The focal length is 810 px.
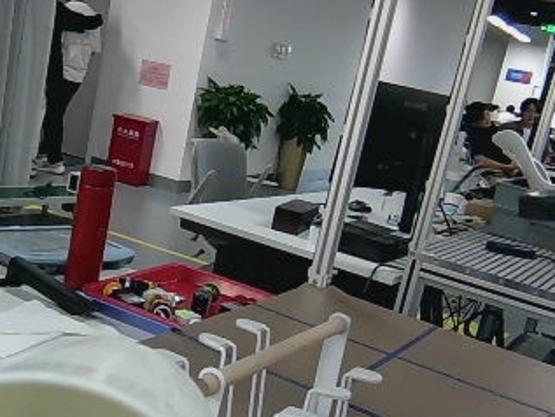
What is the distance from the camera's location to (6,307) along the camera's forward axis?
4.090 feet

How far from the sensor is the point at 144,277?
58.21 inches

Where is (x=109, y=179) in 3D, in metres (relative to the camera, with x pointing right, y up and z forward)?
(-0.293, 0.051, 1.401)

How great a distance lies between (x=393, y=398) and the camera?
3.425 feet

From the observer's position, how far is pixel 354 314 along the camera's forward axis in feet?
4.520

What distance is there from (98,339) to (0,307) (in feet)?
3.657

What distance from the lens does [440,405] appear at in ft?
3.480

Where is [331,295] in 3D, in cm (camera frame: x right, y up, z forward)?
(9.5, -15.4, 144.9)

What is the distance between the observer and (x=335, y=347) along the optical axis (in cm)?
70.9

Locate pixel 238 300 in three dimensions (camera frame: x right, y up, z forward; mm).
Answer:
(-71, -169, 1486)

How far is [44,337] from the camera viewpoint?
3.796ft

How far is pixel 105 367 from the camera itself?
0.172 metres

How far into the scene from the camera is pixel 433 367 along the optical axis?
1204 millimetres

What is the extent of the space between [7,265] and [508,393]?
0.866 metres
